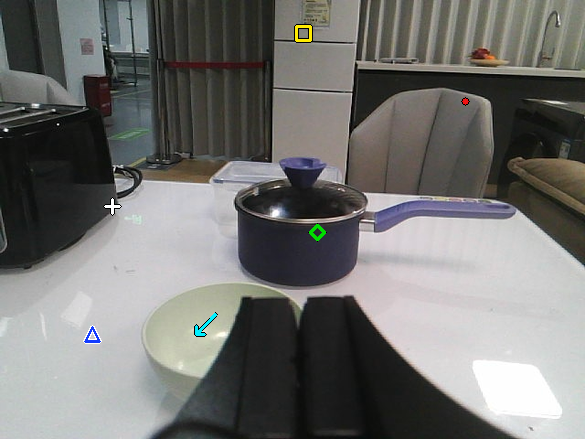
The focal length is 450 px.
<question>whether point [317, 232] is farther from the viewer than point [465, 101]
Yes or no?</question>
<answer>No</answer>
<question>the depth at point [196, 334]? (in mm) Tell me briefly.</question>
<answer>Maybe 460 mm.</answer>
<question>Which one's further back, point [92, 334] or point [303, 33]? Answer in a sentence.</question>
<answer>That would be point [303, 33].</answer>
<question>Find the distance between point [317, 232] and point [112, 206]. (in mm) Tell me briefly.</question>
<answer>About 384 mm.</answer>
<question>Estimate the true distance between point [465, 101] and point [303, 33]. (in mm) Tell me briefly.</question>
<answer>Best guess: 1925 mm.</answer>
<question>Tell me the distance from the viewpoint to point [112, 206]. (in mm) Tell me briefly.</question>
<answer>Around 731 mm.</answer>
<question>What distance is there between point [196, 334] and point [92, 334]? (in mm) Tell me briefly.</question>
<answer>Roughly 101 mm.</answer>
